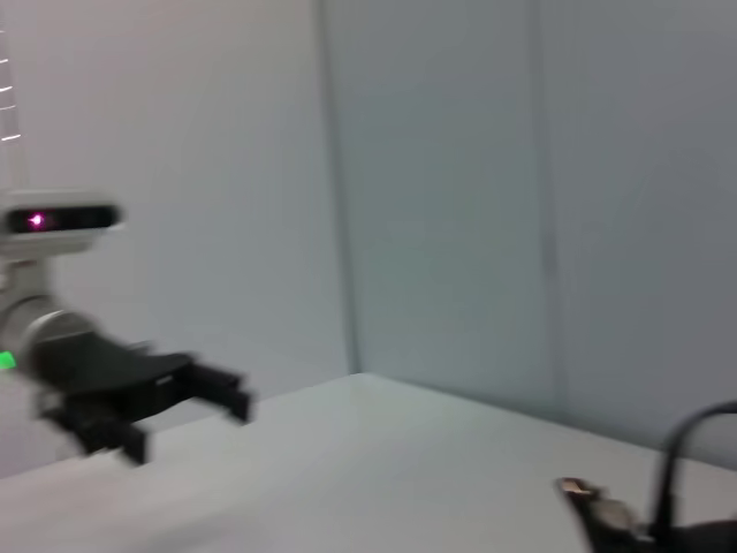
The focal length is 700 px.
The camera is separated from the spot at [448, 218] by 80 cm.
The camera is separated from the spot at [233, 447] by 80 cm.
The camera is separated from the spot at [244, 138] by 94 cm.
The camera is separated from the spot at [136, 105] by 86 cm.
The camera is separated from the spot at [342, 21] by 89 cm.
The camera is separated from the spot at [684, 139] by 56 cm.
